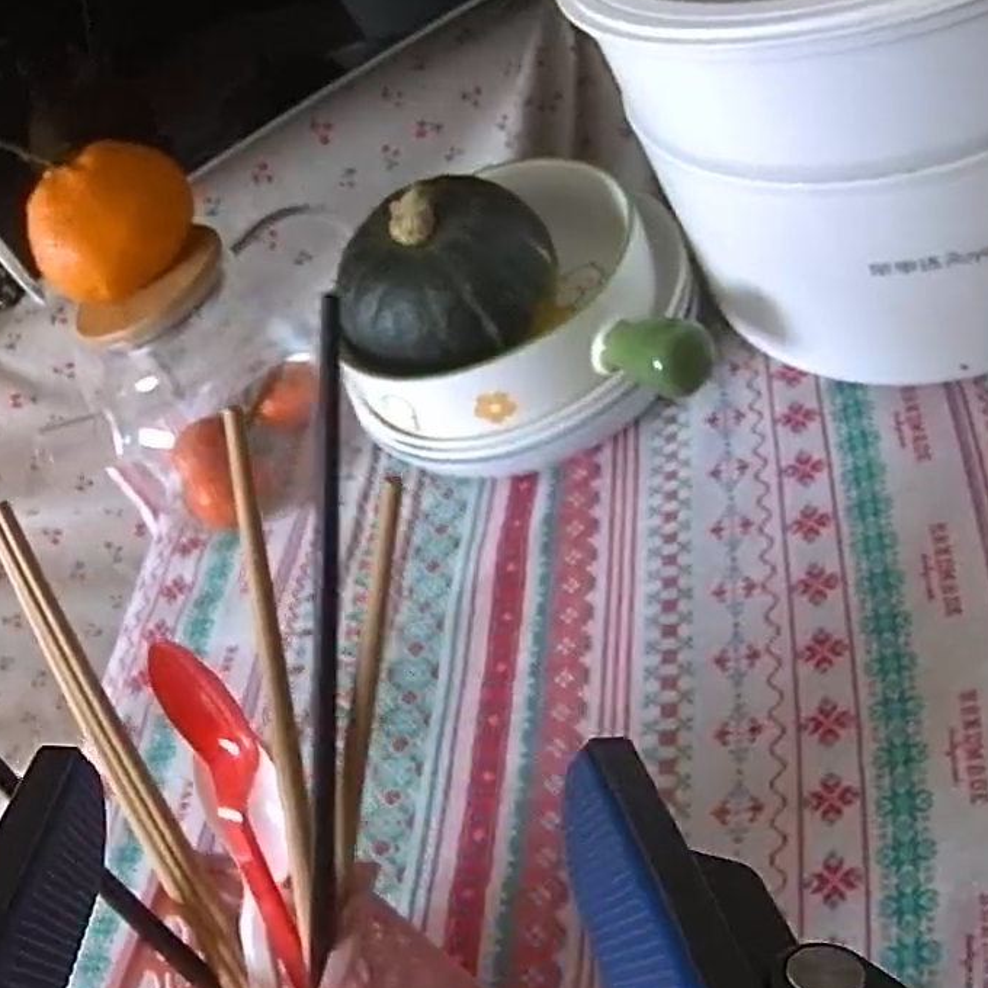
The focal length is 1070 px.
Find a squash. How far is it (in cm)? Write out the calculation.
Location: (449, 272)
Endpoints: (335, 289), (555, 258)
Size in the image = √((555 − 335)² + (289 − 258)²) = 222 px
Physical size ≈ 10.0 cm
Distance = focal length × physical size ÷ size in the image = 1070 × 10.0 ÷ 222 = 48.2 cm
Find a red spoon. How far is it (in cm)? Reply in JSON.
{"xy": [191, 692], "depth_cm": 25.4}
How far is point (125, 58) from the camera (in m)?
0.558
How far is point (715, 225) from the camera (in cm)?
40.1
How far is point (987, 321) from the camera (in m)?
0.350
